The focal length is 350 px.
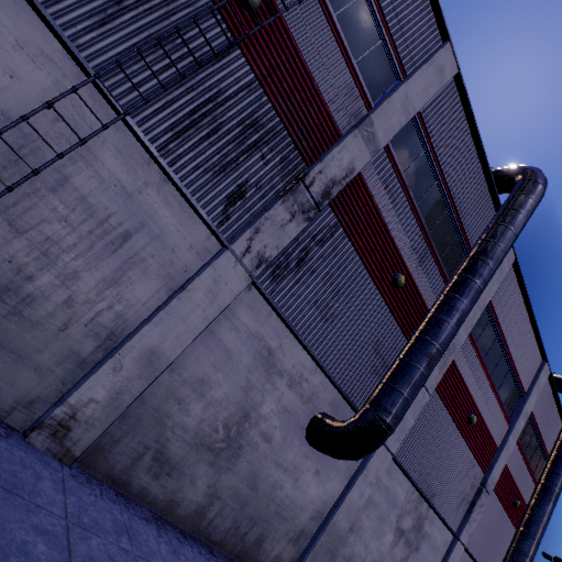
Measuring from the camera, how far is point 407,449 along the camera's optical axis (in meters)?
12.1

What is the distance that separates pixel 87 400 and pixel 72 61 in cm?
577

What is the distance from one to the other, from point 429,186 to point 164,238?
29.4 ft

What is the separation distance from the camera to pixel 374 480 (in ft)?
35.6

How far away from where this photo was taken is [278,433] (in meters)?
8.93

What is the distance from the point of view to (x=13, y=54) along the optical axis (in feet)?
18.7

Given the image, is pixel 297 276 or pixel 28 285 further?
pixel 297 276

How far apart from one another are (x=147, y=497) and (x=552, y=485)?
740 inches

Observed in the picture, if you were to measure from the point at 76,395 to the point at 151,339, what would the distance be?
60.5 inches

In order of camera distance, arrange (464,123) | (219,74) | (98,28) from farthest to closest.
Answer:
(464,123)
(219,74)
(98,28)

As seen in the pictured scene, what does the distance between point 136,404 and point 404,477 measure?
998 cm

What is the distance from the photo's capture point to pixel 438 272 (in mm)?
12231

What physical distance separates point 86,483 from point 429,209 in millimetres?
11830

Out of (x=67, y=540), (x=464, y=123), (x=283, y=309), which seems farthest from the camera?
(x=464, y=123)

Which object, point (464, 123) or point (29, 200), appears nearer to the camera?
point (29, 200)

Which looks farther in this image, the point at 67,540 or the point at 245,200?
the point at 245,200

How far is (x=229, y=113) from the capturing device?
7.66m

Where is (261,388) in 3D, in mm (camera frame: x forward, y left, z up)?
(8546, 476, -2664)

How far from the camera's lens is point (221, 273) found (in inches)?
298

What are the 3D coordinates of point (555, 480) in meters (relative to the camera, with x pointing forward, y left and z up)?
(16.05, -13.25, -9.60)

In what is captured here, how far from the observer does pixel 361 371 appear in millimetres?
10454

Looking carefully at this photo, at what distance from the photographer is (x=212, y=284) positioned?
7472 millimetres

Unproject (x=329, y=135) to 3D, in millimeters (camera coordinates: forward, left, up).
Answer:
(9160, -1253, 3690)
